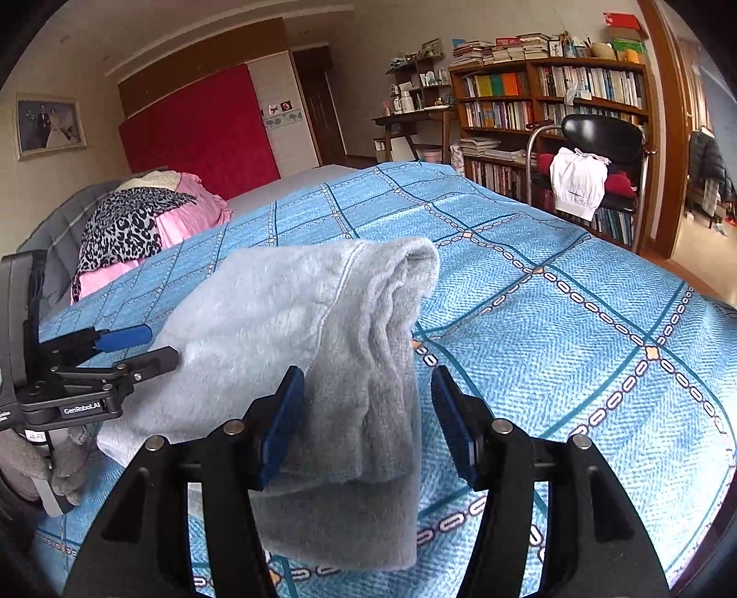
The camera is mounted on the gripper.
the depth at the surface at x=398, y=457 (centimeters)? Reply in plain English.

The surface at x=398, y=457 appears at a camera distance of 10.6 centimeters.

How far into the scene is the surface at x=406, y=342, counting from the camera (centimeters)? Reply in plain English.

The depth of the surface at x=406, y=342 is 13.9 centimeters.

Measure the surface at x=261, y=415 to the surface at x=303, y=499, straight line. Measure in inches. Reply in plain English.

Straight-line distance, the surface at x=261, y=415 to the surface at x=303, y=499: 2.1 inches.

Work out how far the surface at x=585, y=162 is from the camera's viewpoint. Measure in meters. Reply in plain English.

The surface at x=585, y=162 is at a depth of 0.699 meters.

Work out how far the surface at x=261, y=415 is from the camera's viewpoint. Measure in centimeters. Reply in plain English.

In this image, the depth of the surface at x=261, y=415 is roughly 8.3 centimeters.

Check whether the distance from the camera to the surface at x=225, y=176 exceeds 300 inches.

No.

